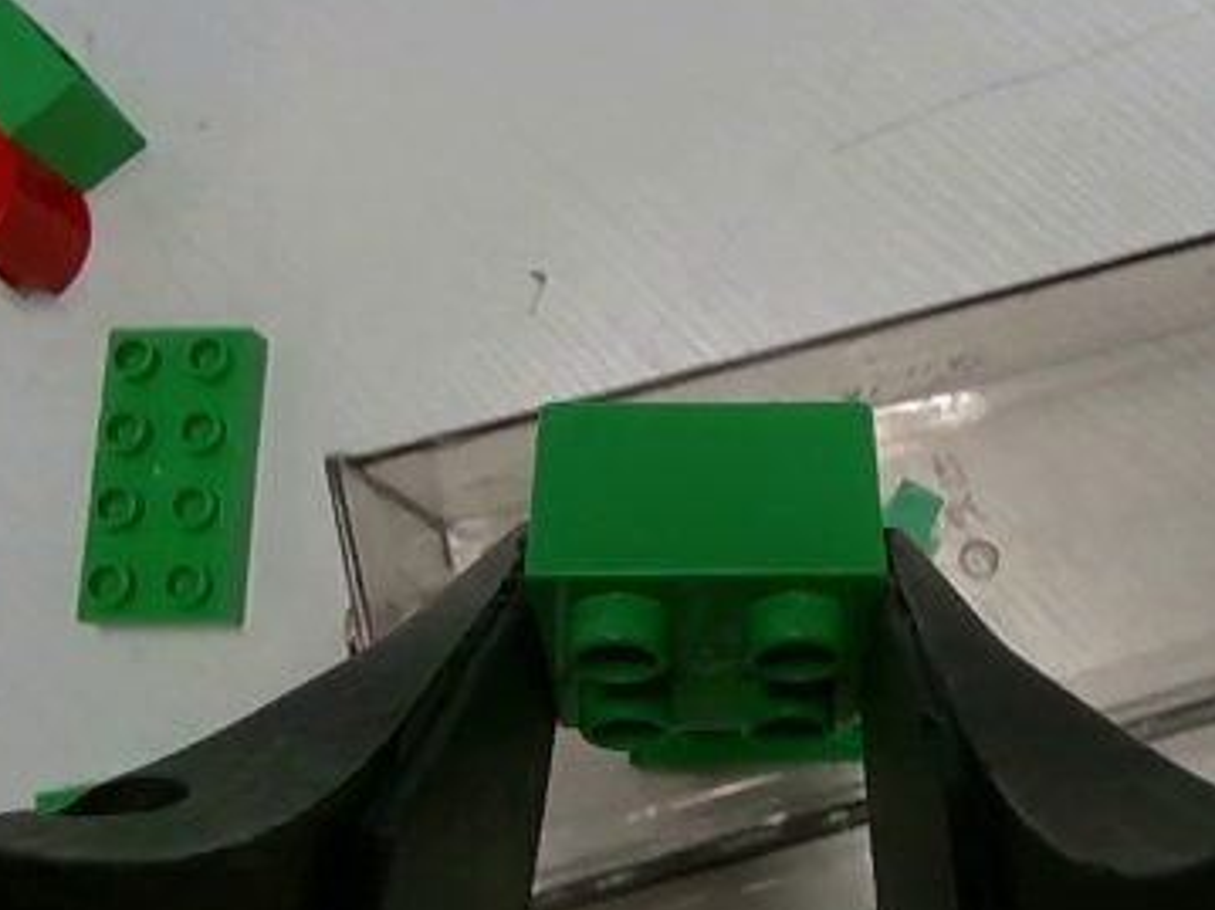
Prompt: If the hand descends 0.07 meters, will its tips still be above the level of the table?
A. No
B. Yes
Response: B

